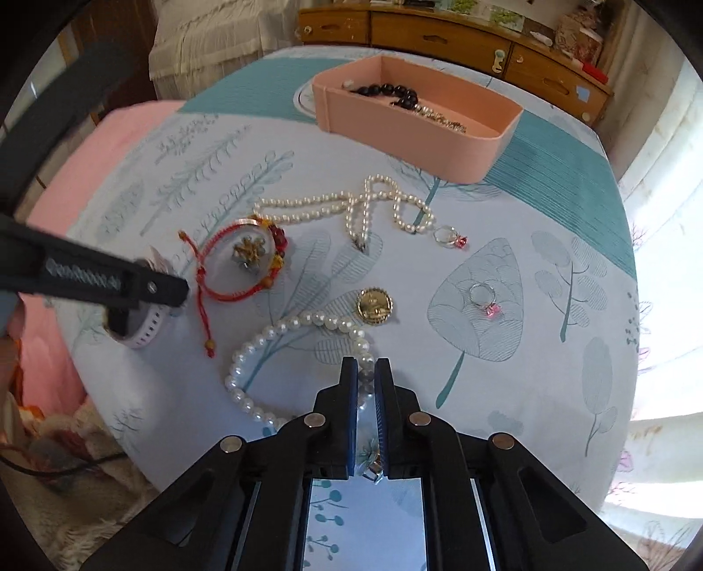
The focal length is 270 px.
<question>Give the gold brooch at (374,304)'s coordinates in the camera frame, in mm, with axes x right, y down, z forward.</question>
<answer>(9, 4, 180)</answer>
